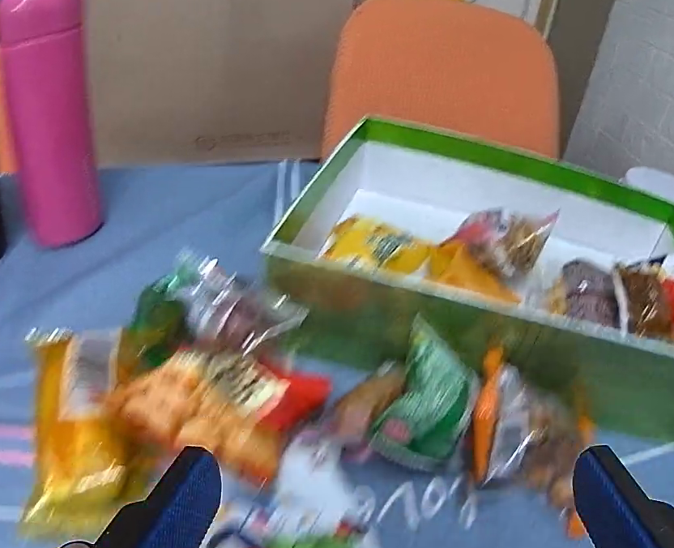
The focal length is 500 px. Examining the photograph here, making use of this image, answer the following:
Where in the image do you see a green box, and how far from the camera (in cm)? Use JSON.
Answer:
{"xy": [525, 368], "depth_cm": 23.3}

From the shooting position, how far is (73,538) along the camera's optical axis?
0.580 ft

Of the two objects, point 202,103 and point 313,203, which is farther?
point 202,103

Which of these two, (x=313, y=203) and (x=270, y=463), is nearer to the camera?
(x=270, y=463)

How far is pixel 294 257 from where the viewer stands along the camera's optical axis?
0.236 m

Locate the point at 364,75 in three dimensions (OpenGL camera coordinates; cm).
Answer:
(3.2, 27.5, -65.5)

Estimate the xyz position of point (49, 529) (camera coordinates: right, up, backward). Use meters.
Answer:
(-0.134, -0.110, -0.176)

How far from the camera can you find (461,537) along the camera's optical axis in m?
0.195

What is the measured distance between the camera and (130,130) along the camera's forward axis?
0.732 metres

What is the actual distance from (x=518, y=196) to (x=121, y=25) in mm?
623

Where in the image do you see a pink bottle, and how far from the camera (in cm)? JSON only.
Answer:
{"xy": [51, 109], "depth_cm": 27.6}

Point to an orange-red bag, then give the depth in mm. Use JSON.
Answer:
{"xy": [217, 400], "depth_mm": 178}

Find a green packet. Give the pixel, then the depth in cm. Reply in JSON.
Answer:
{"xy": [428, 400], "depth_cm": 20.6}

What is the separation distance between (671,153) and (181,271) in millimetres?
869

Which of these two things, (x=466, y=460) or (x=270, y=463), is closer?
(x=270, y=463)

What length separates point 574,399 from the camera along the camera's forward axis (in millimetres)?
236

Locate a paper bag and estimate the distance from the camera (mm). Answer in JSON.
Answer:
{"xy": [217, 44], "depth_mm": 687}

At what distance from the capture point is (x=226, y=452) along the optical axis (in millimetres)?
168

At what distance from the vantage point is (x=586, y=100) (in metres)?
1.010

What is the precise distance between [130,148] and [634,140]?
938mm

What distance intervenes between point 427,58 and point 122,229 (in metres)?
0.497

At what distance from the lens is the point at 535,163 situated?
373mm
